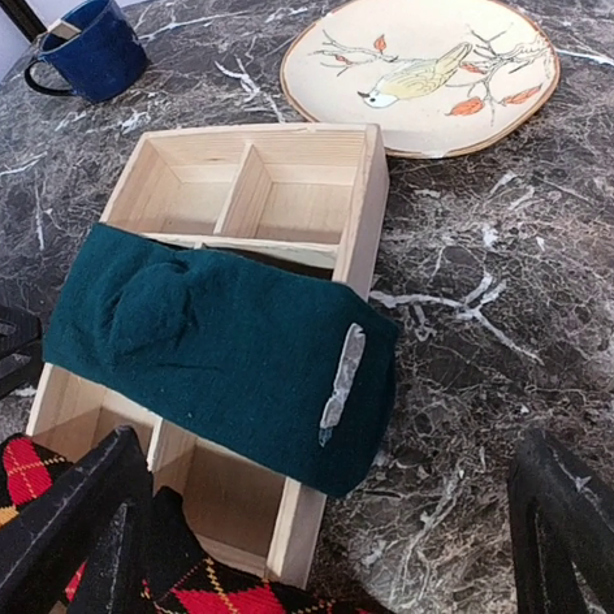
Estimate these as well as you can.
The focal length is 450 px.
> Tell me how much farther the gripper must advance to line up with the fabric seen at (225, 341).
96 mm
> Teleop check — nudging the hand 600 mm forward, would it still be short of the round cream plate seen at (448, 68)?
no
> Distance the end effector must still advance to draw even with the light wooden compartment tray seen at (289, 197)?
221 mm
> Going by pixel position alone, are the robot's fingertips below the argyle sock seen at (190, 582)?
no
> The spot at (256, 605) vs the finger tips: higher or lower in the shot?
lower
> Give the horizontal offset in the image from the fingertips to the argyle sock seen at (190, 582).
50 mm to the left
